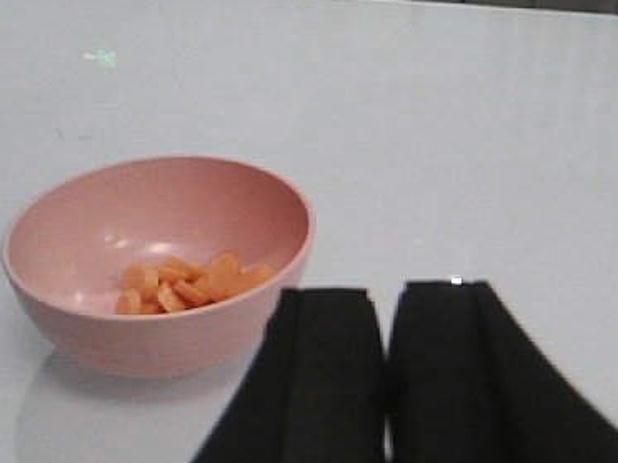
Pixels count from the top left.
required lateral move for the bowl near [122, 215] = left
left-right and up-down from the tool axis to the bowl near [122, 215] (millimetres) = left: 129, then down: 119
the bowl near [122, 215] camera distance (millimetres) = 415
